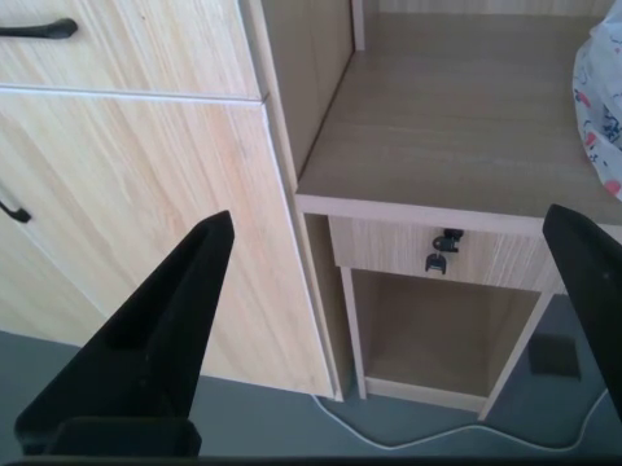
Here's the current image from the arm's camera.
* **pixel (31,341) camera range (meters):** 1.091
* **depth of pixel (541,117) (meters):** 0.498
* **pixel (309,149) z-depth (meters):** 0.493
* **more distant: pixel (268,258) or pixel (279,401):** pixel (279,401)
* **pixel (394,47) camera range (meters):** 0.627
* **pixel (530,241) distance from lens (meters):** 0.440
